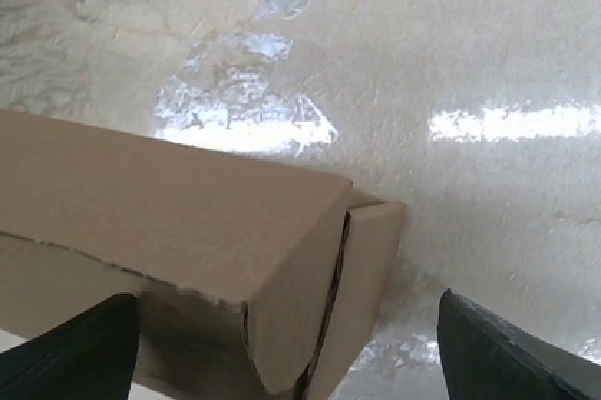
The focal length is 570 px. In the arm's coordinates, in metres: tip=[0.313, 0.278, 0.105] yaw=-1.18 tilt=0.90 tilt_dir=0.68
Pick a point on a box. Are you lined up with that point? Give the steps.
Box: at (256, 261)
Going straight down, the gripper lands at: (362, 276)
Offset right in the image ≈ 0.014 m (measured parallel to the ground, though from here the point appears left of the landing spot)
Offset up in the image ≈ 0.015 m
Image right, in the arm's axes = (cos(yaw), sin(yaw)) = (cos(-1.18), sin(-1.18)) = (0.381, -0.925)
Image up, in the arm's axes = (-sin(yaw), cos(yaw)) = (0.925, 0.381)
Move = offset right * image right + offset up * image up = 0.014 * (0.381, -0.925) + 0.015 * (0.925, 0.381) = (0.019, -0.007) m
Target = tip + move = (0.313, 0.278) + (0.019, -0.007) = (0.332, 0.271) m
Length of the move = sqrt(0.019^2 + (-0.007)^2) = 0.02025 m
Lined up (within 0.02 m)? 0.02025 >= 0.02, so no
